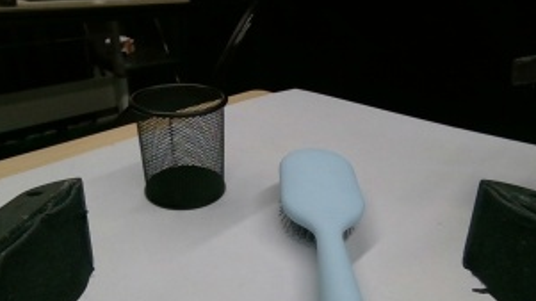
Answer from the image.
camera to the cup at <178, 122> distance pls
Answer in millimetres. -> 323 millimetres
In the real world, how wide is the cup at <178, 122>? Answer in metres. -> 0.074 metres
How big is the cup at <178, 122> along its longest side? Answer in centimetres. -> 12.4 centimetres
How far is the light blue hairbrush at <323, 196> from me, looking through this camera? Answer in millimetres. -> 326 millimetres
